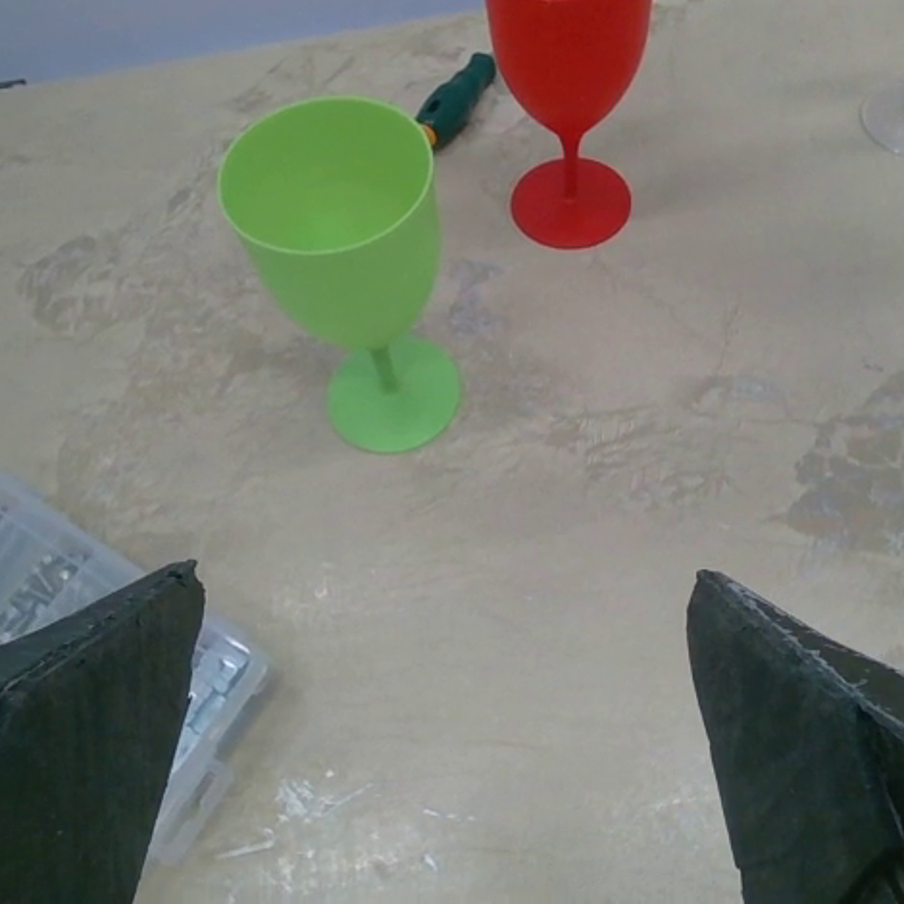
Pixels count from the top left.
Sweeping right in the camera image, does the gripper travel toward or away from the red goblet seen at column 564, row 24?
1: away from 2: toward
2: toward

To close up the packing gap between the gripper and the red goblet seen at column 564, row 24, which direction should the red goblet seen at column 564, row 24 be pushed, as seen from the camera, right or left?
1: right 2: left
2: left

